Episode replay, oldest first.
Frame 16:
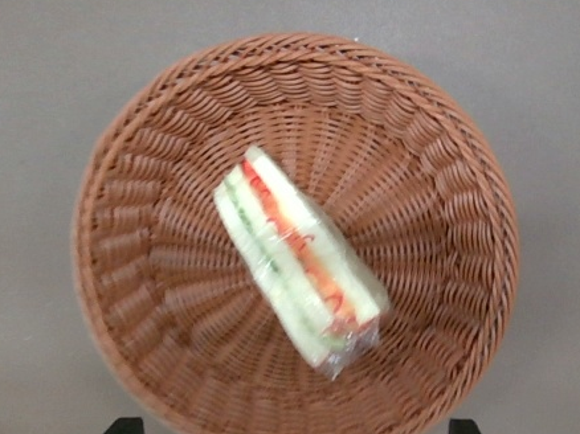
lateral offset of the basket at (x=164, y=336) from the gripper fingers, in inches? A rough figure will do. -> My estimate is 5 inches left.
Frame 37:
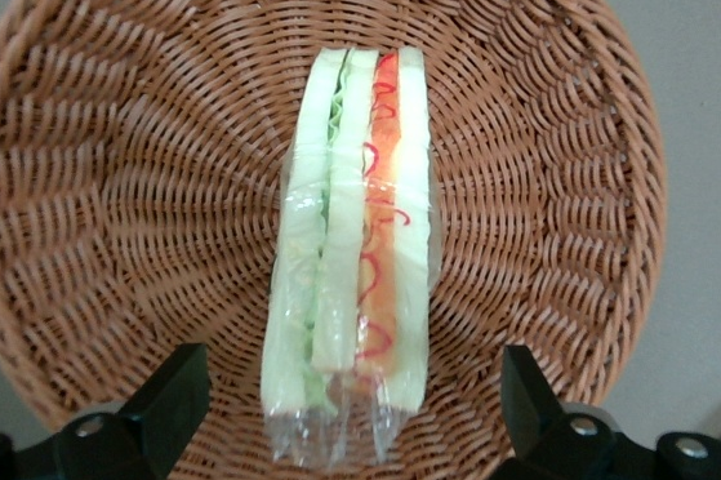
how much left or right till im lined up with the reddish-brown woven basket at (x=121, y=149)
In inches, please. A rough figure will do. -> Just about 5 inches left.
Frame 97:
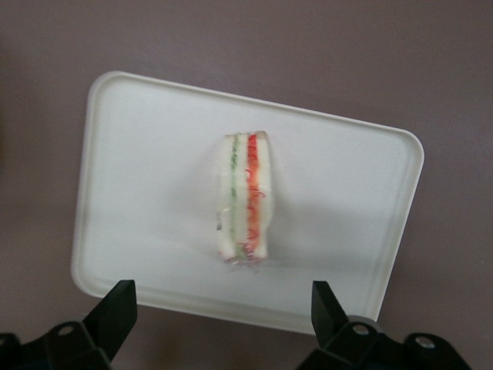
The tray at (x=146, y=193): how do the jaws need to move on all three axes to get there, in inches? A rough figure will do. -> Move the gripper 4 inches left, 1 inch up and 8 inches forward.
